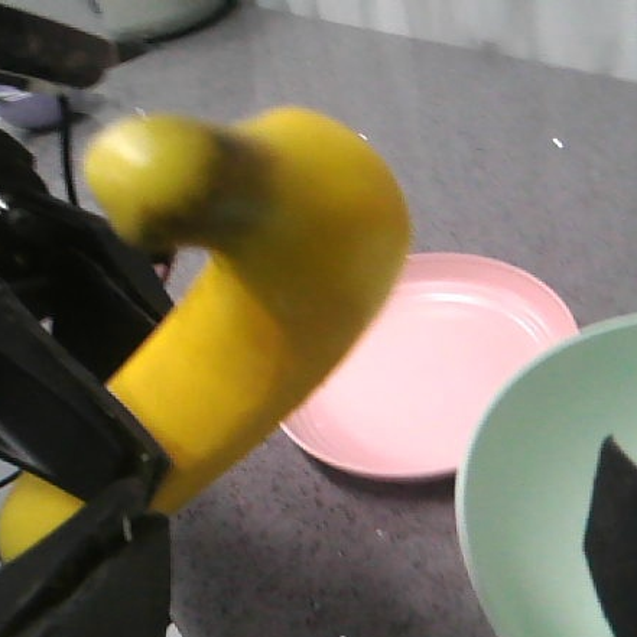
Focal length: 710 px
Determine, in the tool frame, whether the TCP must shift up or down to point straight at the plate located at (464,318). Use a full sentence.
For pointing at the plate located at (464,318), the required vertical shift in the gripper frame is down.

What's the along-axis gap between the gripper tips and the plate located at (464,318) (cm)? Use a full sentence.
Measured along the approach axis, the fingertips are short of the plate located at (464,318) by 36.4 cm.

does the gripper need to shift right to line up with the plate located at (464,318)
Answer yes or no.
yes

